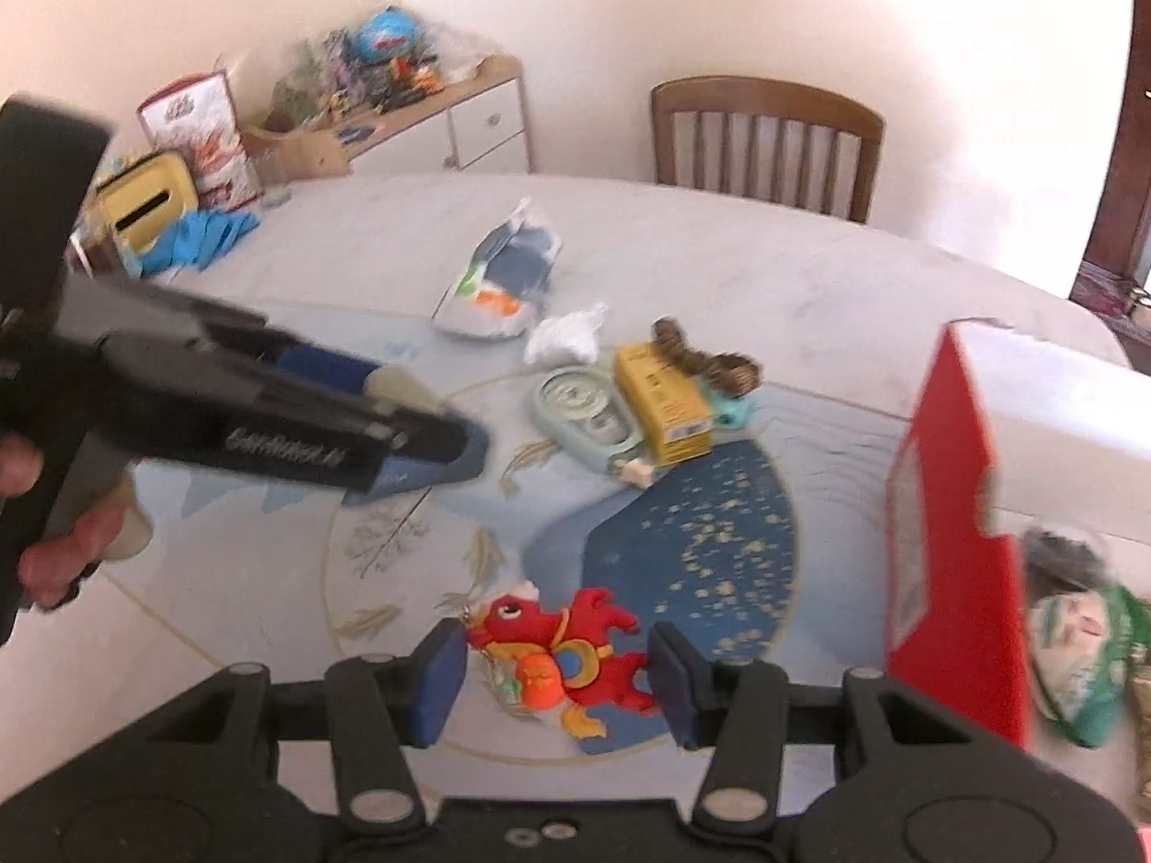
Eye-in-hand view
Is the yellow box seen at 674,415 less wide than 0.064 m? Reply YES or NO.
YES
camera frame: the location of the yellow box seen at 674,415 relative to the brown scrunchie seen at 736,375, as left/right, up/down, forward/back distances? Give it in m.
left: 0.037 / down: 0.024 / back: 0.009
